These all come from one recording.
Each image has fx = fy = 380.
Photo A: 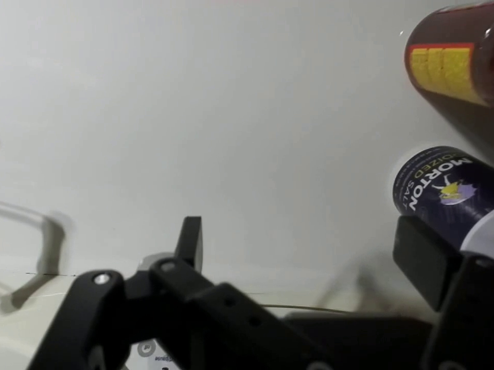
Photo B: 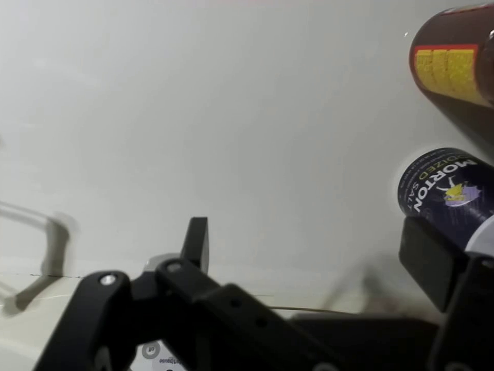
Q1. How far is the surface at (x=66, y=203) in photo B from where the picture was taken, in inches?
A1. 16.1

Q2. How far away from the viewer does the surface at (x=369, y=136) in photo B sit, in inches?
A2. 14.7

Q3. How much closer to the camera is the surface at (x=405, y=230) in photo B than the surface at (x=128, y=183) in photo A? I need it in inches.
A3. 9.3

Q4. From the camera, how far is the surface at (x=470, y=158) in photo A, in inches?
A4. 13.4

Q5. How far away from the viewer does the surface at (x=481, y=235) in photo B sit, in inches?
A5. 10.6

